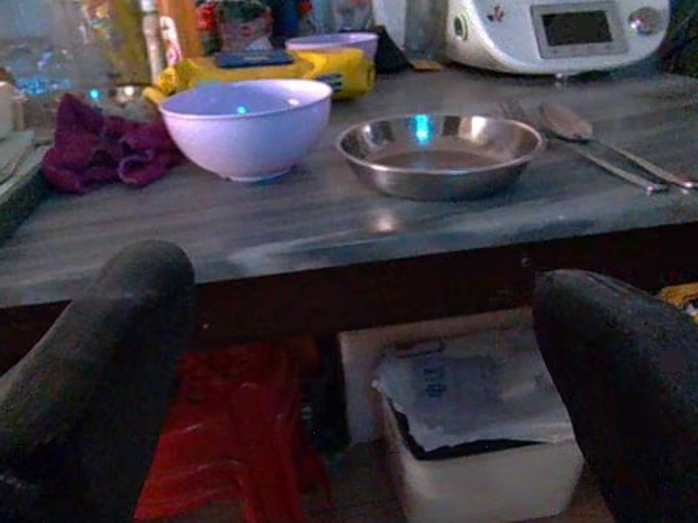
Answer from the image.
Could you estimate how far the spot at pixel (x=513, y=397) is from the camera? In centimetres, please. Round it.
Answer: 83 centimetres
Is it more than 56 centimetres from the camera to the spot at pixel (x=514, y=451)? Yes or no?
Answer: Yes
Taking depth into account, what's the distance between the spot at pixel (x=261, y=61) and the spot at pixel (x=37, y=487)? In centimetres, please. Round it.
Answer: 63 centimetres
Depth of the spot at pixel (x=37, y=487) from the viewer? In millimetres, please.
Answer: 54 millimetres
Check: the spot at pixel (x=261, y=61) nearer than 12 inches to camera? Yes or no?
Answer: No
